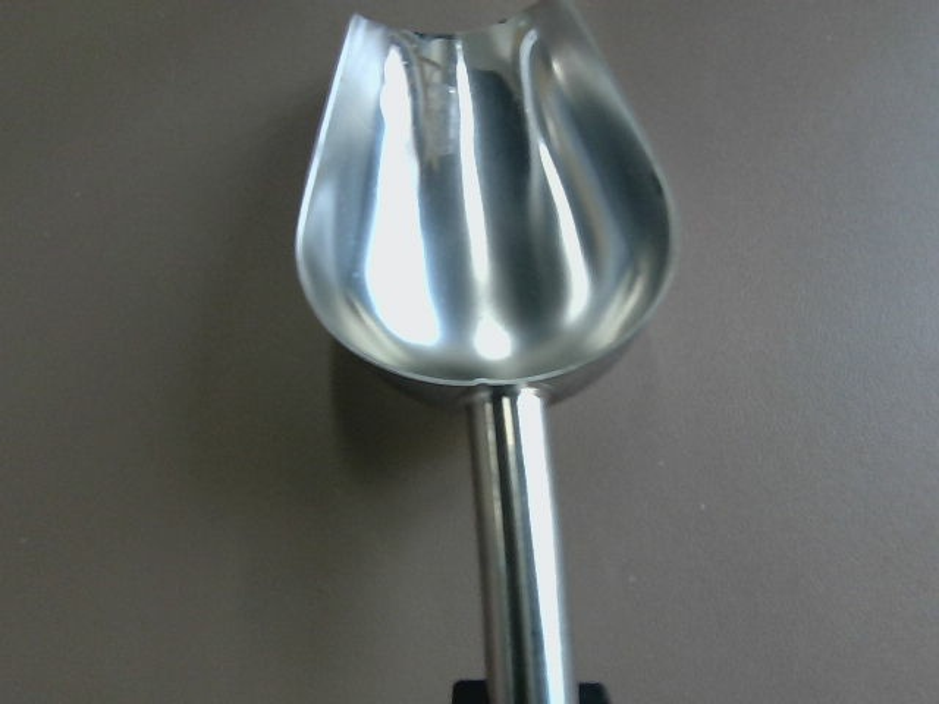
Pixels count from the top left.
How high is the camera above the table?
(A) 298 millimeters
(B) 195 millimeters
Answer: B
